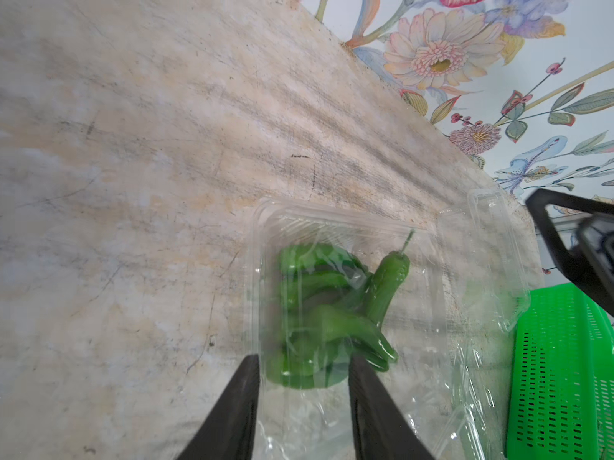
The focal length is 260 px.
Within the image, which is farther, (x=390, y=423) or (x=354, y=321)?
(x=354, y=321)

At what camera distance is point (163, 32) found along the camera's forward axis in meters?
0.187

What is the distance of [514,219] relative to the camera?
1.963 ft

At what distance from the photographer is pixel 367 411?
7.2 cm

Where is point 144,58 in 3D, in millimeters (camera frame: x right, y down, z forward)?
(-113, -112, 177)

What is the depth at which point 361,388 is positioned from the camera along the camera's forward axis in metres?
0.078

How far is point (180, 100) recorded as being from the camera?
0.611 ft

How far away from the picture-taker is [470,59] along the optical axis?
32.3 centimetres

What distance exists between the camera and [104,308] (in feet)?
0.464

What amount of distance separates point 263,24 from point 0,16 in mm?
183

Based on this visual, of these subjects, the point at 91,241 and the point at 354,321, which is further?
the point at 354,321

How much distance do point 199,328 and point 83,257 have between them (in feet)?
0.245

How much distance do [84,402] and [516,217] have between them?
0.783 metres

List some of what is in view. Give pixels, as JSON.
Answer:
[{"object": "clear thin plastic clamshell container", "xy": [339, 217]}]

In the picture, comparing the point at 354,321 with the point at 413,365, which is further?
the point at 413,365

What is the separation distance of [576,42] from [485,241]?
28.4cm

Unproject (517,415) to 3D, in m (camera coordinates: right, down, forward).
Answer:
(0.304, 0.250, 0.378)

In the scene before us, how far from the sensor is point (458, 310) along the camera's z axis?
367 mm
